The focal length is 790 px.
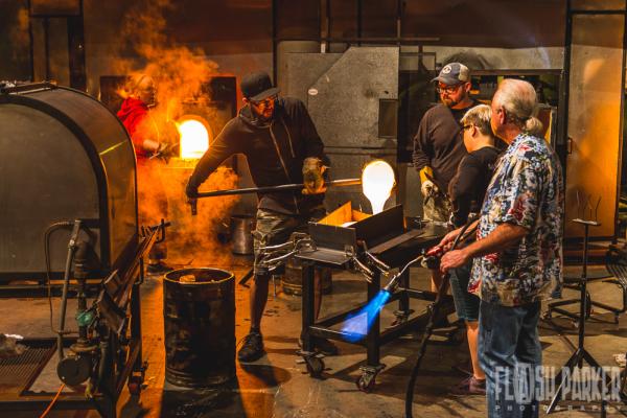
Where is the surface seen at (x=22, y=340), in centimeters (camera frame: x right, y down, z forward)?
(-207, 93, 564)

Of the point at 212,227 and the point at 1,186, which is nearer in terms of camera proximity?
the point at 1,186

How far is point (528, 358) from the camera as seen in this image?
4758 mm

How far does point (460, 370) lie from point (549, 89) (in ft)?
17.0

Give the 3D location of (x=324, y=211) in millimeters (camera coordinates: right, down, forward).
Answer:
(100, 24, 7203)

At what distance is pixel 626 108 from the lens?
37.7 ft

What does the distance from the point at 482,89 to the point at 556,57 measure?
1101 millimetres

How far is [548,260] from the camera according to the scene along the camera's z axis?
4.57 meters

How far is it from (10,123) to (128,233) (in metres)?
1.24

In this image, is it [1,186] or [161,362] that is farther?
[161,362]

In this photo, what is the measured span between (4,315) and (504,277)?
5512mm

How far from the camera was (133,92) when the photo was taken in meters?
9.64

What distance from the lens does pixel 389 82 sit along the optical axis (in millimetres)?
9352

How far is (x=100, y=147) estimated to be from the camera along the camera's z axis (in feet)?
15.5

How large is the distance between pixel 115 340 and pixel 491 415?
7.59 ft

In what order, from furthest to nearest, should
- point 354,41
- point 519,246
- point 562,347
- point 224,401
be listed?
point 354,41
point 562,347
point 224,401
point 519,246

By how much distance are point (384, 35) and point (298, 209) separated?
14.2 ft

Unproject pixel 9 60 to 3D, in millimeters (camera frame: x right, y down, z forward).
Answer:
(-4070, -1997, 10648)

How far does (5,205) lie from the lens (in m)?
4.55

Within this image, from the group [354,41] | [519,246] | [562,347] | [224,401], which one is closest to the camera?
[519,246]

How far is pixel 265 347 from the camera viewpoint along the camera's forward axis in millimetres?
7027

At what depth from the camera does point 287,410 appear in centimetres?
579

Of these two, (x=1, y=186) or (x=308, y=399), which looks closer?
(x=1, y=186)
